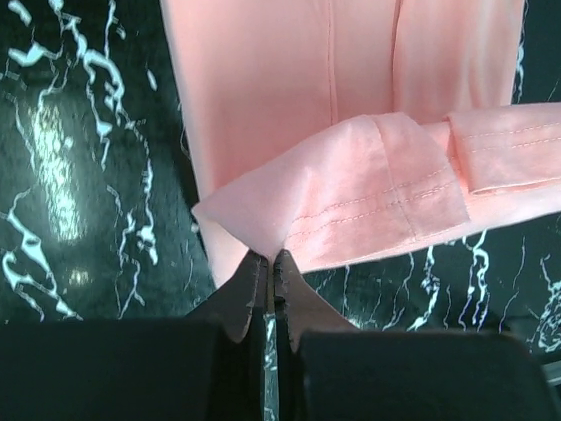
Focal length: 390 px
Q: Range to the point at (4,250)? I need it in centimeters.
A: 22.9 centimeters.
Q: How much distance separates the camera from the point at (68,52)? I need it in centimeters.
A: 20.4 centimeters.
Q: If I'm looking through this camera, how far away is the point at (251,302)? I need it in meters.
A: 0.088 meters.
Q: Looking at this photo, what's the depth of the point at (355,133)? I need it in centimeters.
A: 16.2 centimeters.
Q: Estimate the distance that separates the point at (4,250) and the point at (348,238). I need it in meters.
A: 0.205 meters.
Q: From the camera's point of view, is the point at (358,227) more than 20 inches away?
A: No.
